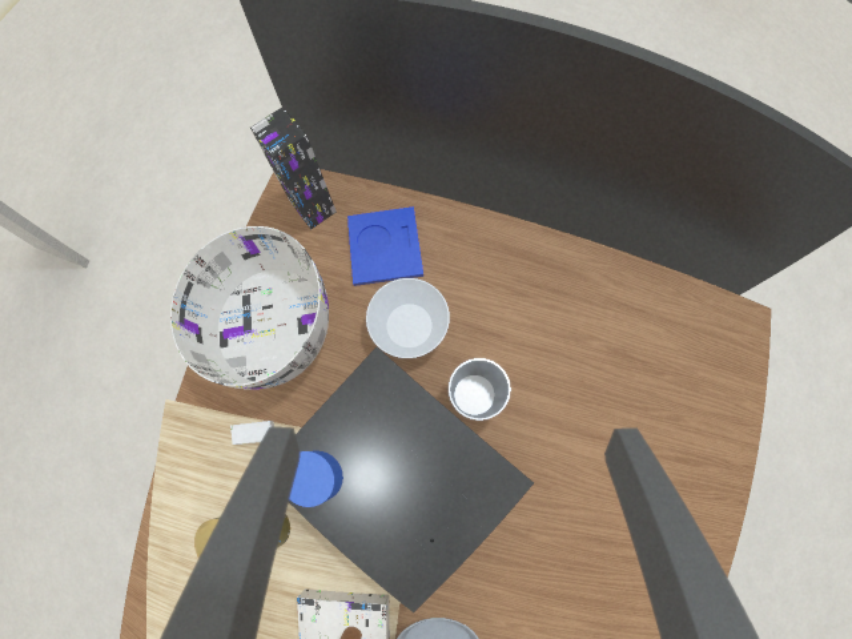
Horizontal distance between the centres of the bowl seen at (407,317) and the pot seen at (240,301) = 6.6 in
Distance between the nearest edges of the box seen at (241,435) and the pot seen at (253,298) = 1.5 in
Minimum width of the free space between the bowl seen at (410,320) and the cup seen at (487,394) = 1.4 in
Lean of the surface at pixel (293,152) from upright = 1 deg
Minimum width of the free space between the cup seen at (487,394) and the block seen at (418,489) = 0.2 in
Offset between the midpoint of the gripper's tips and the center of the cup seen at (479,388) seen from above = 2.6 in
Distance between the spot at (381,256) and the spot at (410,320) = 3.4 in
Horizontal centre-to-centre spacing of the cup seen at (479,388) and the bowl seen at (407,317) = 4.3 in
